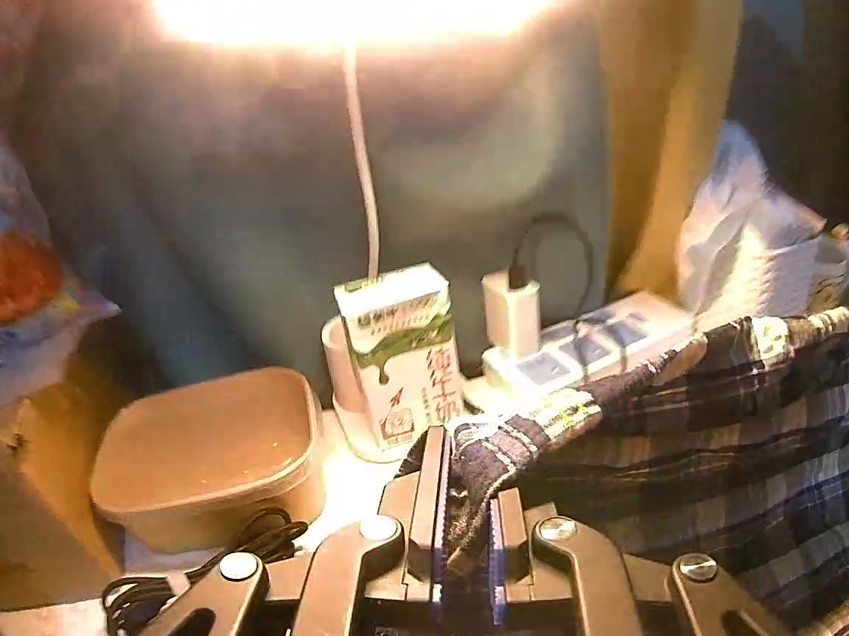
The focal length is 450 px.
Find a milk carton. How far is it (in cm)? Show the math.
Location: (399, 323)
Edge pixels: (357, 370), (455, 344)
Apparent size = √((455 - 357)² + (370 - 344)²) = 101 px
Actual size ≈ 6.2 cm
Depth = focal length × actual size / apparent size = 450 × 6.2 / 101 = 27.6 cm
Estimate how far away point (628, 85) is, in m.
0.28
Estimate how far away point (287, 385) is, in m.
0.29
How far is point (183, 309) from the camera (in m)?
0.29
